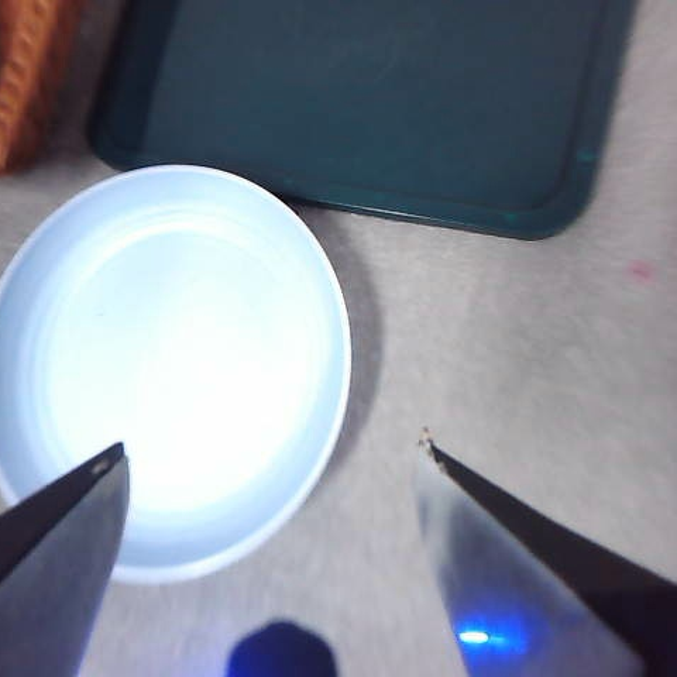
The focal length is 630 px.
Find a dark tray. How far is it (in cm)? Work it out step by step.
Location: (456, 113)
Endpoints: (92, 119), (605, 119)
Span in the image = 605 - 92 = 513 px
True span ~ 25.9 cm
Distance = focal length * true span / span in the image = 630 * 25.9 / 513 = 31.8 cm
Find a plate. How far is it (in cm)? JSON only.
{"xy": [168, 320], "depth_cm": 32.8}
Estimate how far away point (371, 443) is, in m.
0.288
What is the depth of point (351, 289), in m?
0.303
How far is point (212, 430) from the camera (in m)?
0.311
